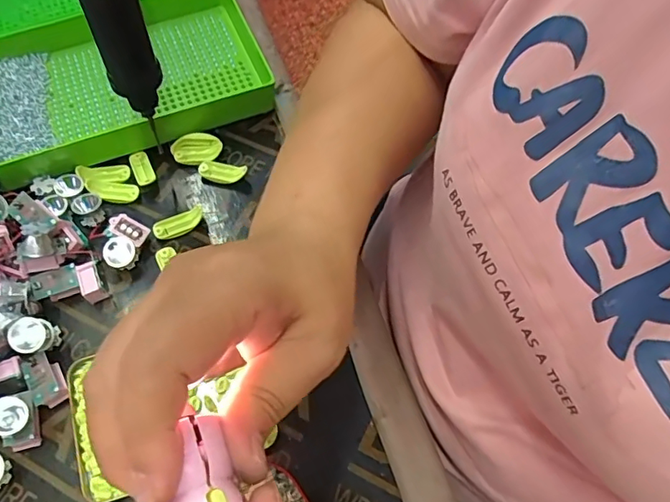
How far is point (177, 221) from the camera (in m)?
0.409
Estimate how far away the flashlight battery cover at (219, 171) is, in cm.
43.2
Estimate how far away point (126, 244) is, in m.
0.390
